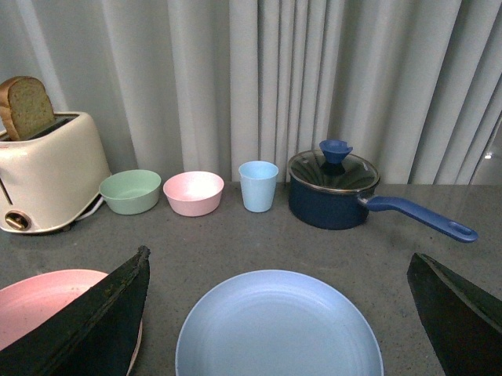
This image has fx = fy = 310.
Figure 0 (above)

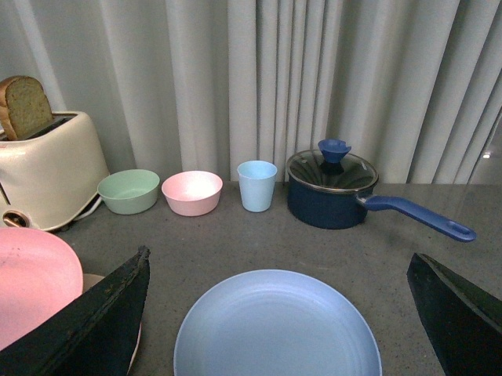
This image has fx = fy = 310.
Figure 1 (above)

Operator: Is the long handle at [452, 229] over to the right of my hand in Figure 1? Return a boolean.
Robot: true
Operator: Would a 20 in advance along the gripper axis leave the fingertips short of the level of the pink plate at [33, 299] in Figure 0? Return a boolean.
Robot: false
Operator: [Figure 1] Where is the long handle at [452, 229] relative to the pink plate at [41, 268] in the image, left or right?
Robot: right
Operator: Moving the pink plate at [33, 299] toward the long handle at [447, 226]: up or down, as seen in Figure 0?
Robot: up
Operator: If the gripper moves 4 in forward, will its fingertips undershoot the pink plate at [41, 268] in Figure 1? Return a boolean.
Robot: true
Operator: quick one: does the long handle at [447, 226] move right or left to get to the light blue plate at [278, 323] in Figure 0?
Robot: left
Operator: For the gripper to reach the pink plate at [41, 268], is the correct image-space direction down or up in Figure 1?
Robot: down
